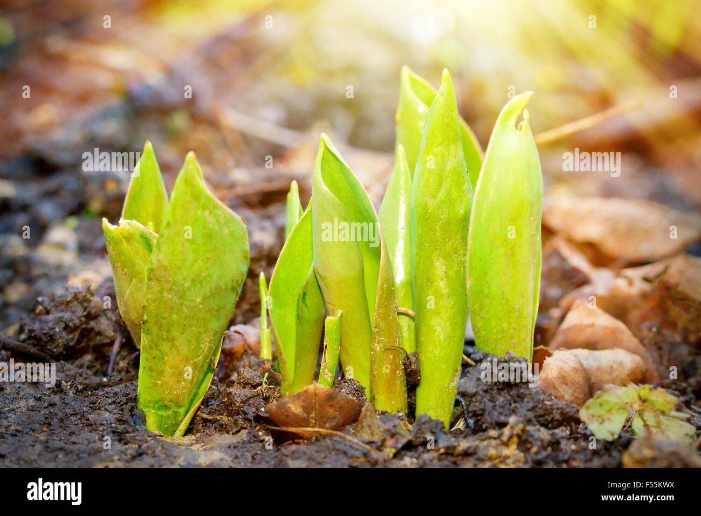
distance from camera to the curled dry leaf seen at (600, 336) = 22.1 centimeters
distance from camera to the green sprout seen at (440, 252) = 18.2 centimeters
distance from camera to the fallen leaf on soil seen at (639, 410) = 16.8 centimeters
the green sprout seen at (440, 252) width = 1.5 centimeters
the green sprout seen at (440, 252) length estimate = 9.6 centimeters
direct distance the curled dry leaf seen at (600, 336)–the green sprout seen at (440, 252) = 7.6 centimeters
